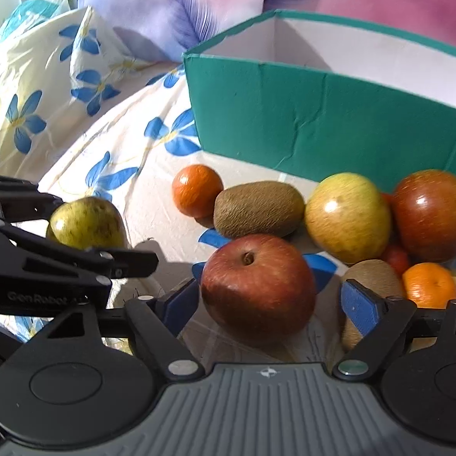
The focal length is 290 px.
(1) To shove the small red fruit at [396, 257] toward the middle of the image, which side of it do you press on, right or left?
Solution: Right.
(2) Suppose the small red fruit at [396, 257] got nudged directly away from the kiwi. Would it move to the right or left in the image?
Solution: Right.
(3) Would pushing the tangerine at [197, 189] to the right, as seen from the camera, move it toward the yellow apple at [348, 216]?
Solution: Yes.
(4) Scanning the image like a line of Arabic text, which would you come to first, the kiwi or the dark red apple at [432, 214]?
Solution: The dark red apple.
(5) An arrow drawn on the photo from the yellow apple at [348, 216] to the tangerine at [197, 189] points which way horizontally, right or left?
Solution: Left.
